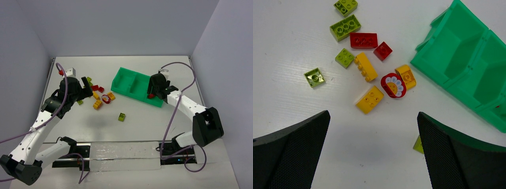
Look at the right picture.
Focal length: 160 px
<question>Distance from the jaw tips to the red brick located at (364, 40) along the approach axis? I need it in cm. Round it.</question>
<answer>Around 25 cm</answer>
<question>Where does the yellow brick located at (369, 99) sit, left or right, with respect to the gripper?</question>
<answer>Left</answer>
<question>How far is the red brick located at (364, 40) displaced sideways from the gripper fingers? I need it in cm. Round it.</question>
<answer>Left 3 cm</answer>
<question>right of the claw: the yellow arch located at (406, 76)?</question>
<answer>Yep</answer>
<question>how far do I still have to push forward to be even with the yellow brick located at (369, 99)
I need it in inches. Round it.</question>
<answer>Around 5 in</answer>
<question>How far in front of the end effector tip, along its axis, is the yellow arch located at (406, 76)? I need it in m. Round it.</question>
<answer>Around 0.20 m</answer>
